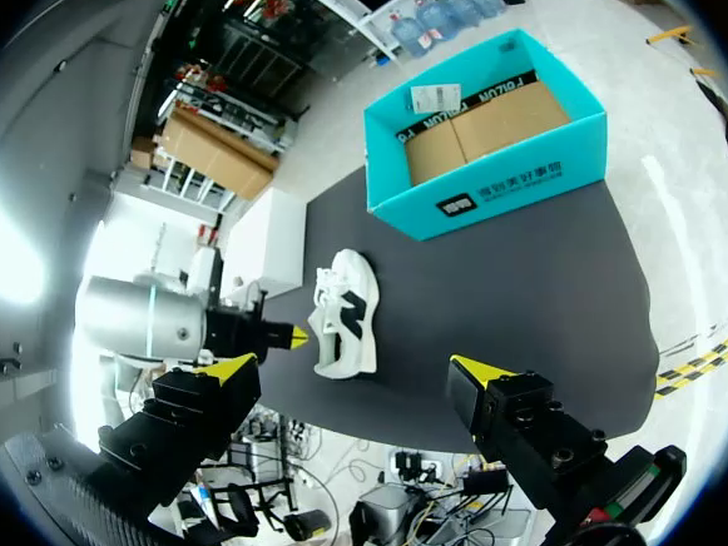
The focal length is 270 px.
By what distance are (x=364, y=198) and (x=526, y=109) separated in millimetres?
468

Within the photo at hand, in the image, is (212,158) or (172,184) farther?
(172,184)

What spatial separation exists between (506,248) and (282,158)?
3.513m

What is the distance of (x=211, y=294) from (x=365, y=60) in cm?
313.5

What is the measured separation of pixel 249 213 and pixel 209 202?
183.83 inches

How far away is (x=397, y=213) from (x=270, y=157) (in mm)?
3501

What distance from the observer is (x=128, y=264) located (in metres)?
3.155

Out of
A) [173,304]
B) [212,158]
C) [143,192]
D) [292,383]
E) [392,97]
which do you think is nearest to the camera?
[173,304]

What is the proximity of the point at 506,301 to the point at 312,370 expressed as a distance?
513mm

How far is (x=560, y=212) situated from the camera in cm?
34.2

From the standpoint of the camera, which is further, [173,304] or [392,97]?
[392,97]

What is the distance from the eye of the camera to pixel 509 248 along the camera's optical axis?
40.1 cm

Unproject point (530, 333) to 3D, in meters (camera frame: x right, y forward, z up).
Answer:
(0.259, 0.346, -0.095)

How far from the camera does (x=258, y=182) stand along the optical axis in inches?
133.42

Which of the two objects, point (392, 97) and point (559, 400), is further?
point (392, 97)

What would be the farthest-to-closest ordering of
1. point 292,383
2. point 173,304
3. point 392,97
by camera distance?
point 292,383, point 392,97, point 173,304

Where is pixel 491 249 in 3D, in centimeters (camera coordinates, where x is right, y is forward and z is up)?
(22.3, 42.3, 3.9)

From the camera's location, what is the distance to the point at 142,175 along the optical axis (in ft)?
11.783

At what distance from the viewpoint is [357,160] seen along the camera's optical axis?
2.054 meters

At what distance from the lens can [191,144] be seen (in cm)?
265.5

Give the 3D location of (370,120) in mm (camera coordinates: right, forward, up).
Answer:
(16, 518, 335)

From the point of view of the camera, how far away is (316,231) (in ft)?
2.640

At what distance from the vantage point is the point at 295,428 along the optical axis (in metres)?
1.772
